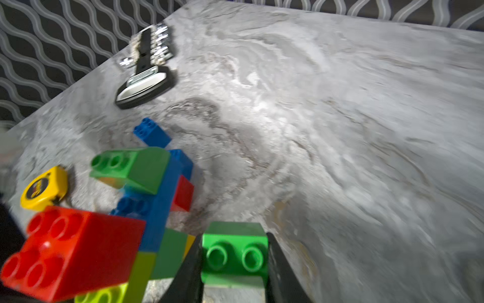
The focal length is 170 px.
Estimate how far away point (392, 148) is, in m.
0.19
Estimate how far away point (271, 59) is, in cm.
32.2
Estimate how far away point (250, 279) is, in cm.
7.9
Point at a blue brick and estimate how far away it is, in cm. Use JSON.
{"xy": [148, 131], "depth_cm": 24.7}
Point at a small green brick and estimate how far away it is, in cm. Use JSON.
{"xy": [133, 167], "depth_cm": 10.3}
